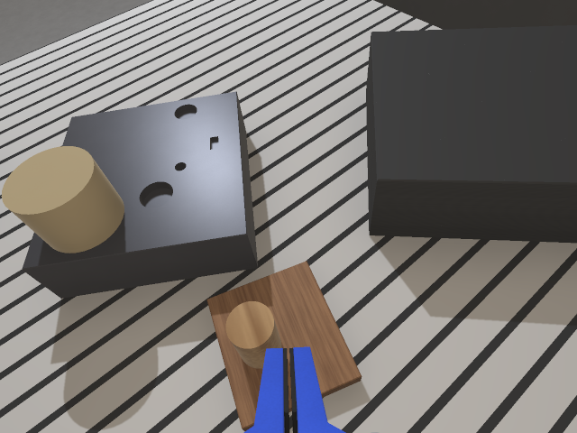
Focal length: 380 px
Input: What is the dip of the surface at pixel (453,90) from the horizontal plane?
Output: 0°.
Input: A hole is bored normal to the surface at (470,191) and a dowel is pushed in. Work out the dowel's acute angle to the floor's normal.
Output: 90°.
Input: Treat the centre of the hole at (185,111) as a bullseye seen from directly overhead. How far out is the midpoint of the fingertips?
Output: 211 millimetres.
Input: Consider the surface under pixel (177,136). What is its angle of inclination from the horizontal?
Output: 0°.
